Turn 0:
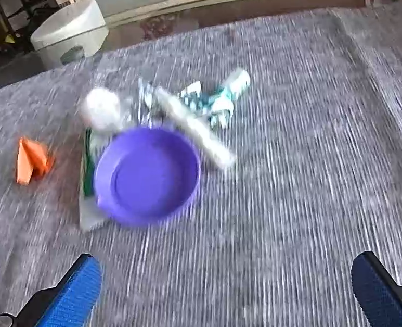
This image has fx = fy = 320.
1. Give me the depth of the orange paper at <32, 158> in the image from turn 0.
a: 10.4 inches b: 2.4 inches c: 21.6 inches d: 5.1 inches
a
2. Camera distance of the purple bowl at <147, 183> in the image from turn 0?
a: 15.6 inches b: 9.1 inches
b
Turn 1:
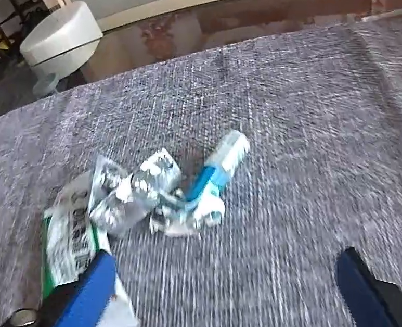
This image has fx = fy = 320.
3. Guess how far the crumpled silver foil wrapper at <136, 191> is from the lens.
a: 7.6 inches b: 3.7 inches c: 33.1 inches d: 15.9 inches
a
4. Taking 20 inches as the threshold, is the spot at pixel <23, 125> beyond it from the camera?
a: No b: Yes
a
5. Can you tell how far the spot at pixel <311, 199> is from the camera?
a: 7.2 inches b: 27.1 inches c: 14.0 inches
a
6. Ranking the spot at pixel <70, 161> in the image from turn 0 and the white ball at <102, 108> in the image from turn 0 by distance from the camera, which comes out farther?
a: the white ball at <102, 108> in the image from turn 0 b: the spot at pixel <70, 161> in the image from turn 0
b
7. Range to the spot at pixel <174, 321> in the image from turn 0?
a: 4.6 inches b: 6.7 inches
b
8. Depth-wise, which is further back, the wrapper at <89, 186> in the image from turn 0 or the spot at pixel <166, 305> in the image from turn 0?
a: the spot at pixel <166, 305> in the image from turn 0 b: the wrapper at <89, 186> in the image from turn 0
b
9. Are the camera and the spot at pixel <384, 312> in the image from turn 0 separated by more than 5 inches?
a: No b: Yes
a
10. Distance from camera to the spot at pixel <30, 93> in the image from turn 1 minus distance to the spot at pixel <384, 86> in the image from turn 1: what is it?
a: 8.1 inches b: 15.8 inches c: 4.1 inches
a
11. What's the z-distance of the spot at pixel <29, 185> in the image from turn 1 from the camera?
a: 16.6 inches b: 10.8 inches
b
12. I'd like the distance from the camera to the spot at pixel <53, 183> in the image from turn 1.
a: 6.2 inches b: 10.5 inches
b
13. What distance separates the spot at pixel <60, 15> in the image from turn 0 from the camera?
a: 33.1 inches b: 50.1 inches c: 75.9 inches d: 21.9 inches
b
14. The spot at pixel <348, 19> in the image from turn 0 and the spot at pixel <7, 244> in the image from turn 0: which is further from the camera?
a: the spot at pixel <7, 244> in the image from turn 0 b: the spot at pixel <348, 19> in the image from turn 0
b
